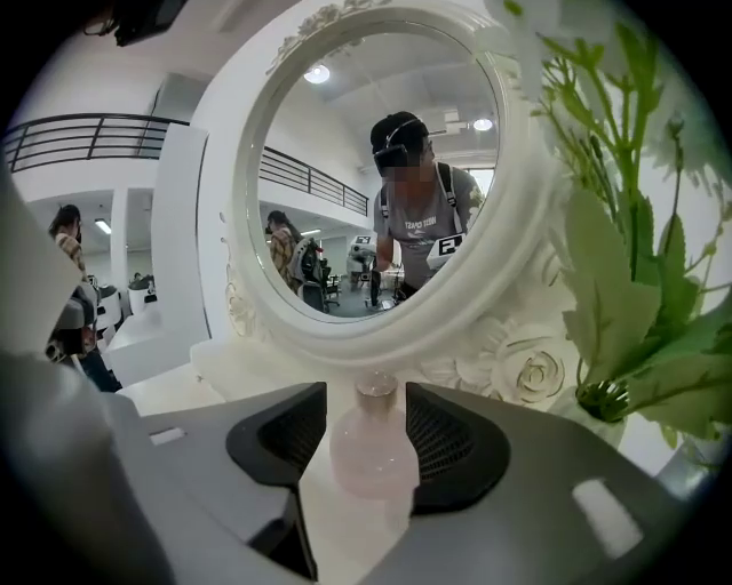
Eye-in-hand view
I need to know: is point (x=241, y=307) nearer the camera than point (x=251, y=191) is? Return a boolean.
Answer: false
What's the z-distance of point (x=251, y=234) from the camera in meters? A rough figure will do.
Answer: 0.34
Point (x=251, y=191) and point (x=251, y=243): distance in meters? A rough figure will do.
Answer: 0.13
